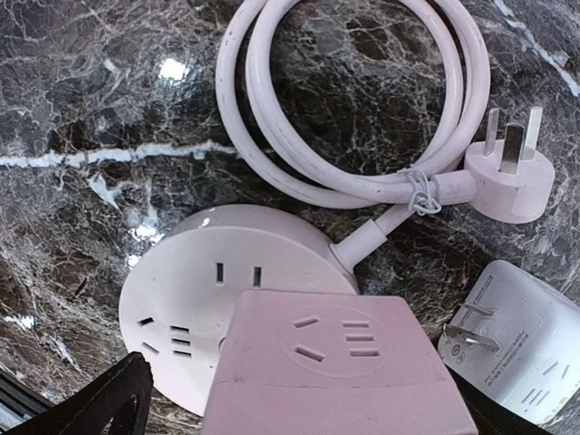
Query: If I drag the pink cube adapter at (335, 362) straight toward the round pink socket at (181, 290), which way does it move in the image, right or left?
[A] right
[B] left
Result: [B]
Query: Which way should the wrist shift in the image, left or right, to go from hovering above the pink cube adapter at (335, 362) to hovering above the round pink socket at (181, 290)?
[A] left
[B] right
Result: [A]
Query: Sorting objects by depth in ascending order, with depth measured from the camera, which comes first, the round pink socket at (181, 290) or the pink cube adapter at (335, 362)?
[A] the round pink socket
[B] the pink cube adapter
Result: [B]
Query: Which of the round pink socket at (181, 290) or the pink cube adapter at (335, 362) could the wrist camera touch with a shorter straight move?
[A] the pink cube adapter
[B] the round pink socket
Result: [A]
